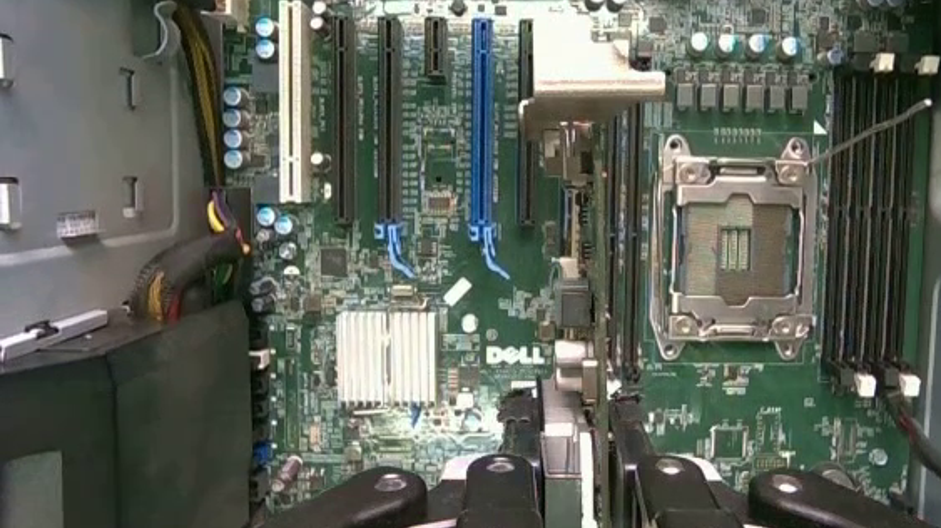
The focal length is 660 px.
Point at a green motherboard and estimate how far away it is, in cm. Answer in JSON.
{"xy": [418, 269], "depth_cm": 29.6}
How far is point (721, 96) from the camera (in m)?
0.29
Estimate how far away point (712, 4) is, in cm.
29.3
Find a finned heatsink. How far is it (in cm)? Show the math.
Position in the image: (390, 355)
Opposite edges: (336, 355), (438, 355)
Apparent span = 438 - 336 = 102 px
True span ≈ 4.5 cm
Depth = focal length * true span / apparent span = 660 * 4.5 / 102 = 29.1 cm
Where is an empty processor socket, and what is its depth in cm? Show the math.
Position in the image: (734, 244)
Opposite edges: (731, 339), (734, 158)
Apparent span = sqrt((734 - 731)^2 + (339 - 158)^2) = 181 px
True span ≈ 8.2 cm
Depth = focal length * true span / apparent span = 660 * 8.2 / 181 = 29.9 cm
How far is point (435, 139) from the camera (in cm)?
29.2
